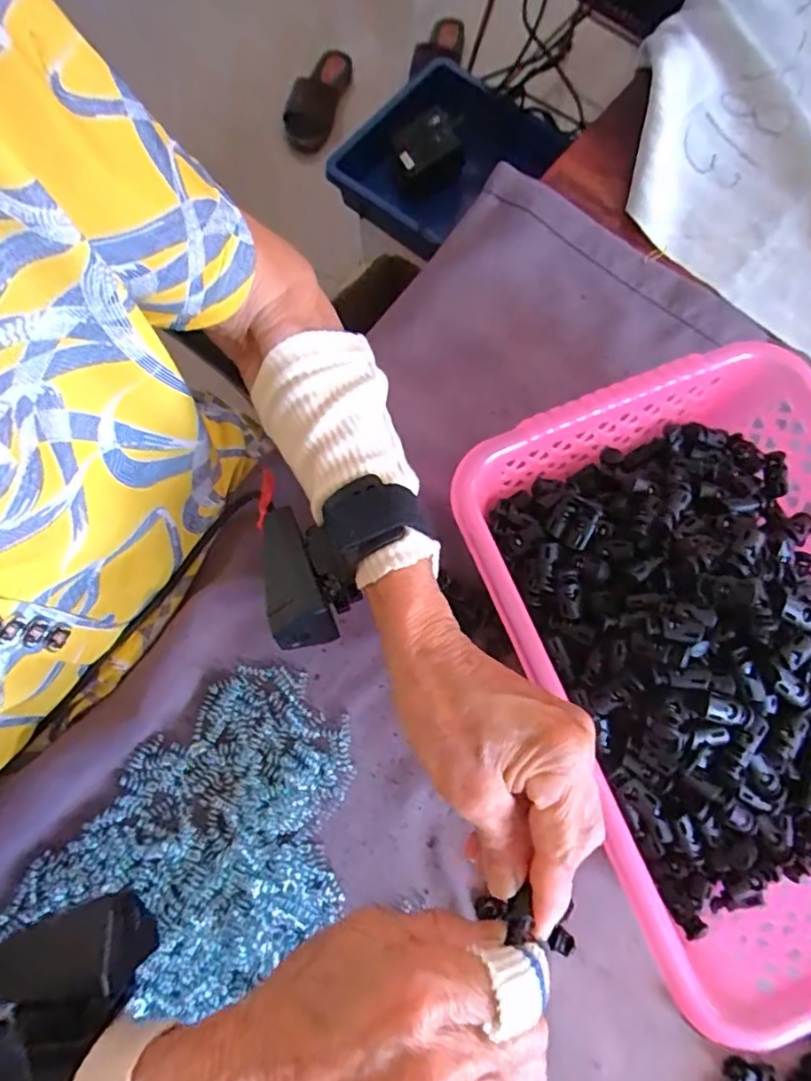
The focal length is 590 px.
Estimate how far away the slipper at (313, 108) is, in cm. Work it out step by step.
Edges: (337, 49), (297, 152)
Physical span across the line of sight ~ 19.7 cm
Span in pixels = sqrt((337 - 297)**2 + (152 - 49)**2) = 110 px
Depth = focal length * physical span / span in pixels = 590 * 19.7 / 110 = 105.7 cm
